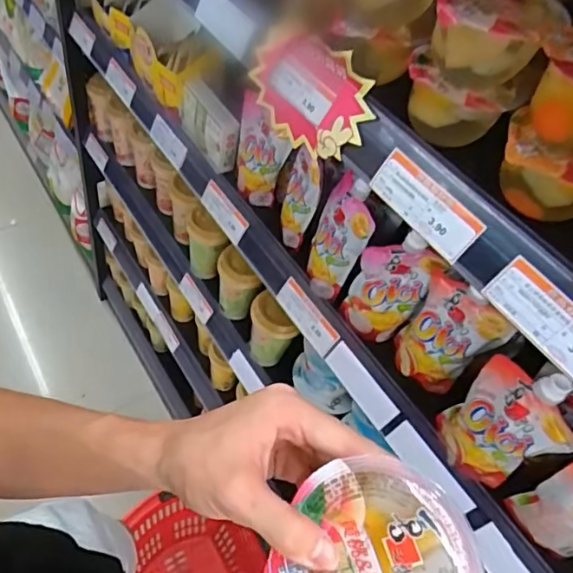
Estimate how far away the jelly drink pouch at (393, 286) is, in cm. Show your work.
Edge pixels: (419, 235), (352, 329)
True size ≈ 11.9 cm
Size in pixels = √((419 − 352)² + (329 − 235)²) = 115 px
Focal length ≈ 530 px
Distance from the camera = focal length × true size ÷ size in pixels = 530 × 11.9 ÷ 115 = 54.8 cm
